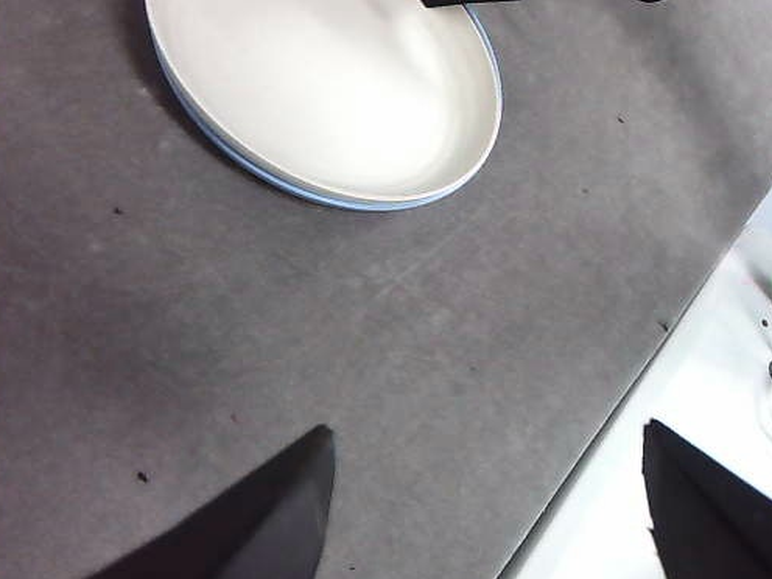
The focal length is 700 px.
Is the white plate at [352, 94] sitting left or right of the fingertips?
left
